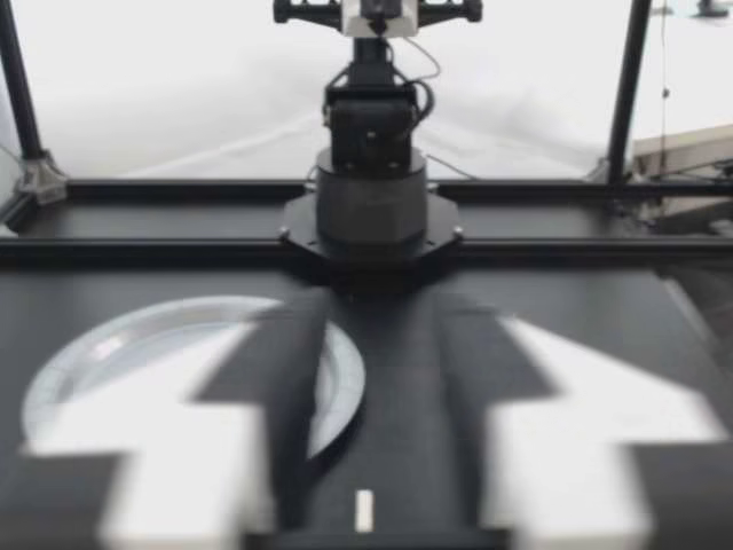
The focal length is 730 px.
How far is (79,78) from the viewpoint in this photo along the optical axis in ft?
3.058

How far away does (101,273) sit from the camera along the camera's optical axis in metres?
0.712

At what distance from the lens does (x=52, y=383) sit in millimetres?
523

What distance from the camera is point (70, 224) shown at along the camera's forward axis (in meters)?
0.794

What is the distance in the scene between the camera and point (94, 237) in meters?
0.733

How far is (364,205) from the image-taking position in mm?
674

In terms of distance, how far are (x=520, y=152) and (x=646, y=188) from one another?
0.211m

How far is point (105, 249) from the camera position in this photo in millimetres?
725

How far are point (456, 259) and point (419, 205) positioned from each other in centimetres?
7.7

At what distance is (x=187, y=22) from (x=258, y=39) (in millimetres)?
90

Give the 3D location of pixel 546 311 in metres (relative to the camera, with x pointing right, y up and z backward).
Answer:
(0.146, -0.037, -0.677)

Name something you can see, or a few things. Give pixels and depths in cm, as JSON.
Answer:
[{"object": "plate", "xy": [139, 345], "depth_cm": 59.7}]

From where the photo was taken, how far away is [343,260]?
0.678m

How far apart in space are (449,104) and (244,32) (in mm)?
292

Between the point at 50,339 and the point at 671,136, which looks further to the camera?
the point at 671,136

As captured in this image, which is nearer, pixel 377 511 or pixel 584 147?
pixel 377 511

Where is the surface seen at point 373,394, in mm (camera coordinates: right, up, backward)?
(-12, -95, -559)

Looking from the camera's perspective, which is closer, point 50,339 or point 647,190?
point 50,339
